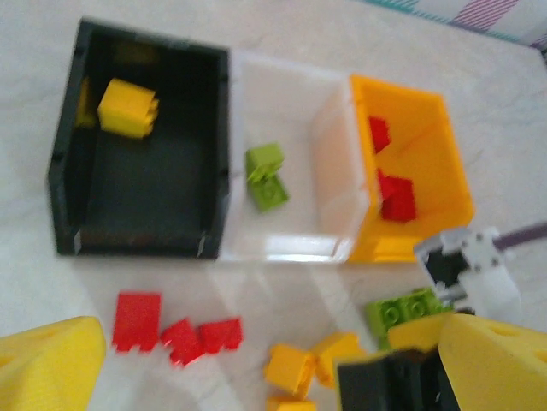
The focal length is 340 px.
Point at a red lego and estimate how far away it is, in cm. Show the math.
Position in the image: (138, 310)
Opposite edges: (134, 345), (139, 293)
Size in the image = √((139 − 134)² + (345 − 293)²) = 52 px
True size ≈ 3.6 cm
Distance = focal length × true size / size in the image = 340 × 3.6 / 52 = 23.5 cm
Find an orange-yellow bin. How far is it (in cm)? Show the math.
Position in the image: (420, 154)
Opposite edges: (411, 260), (413, 90)
Size in the image = √((413 − 411)² + (260 − 90)²) = 170 px
True size ≈ 18.0 cm
Distance = focal length × true size / size in the image = 340 × 18.0 / 170 = 36.0 cm
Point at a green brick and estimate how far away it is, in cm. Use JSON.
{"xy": [265, 158], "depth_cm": 30.6}
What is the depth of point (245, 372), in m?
0.28
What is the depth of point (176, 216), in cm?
30.9
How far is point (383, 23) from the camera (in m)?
0.52
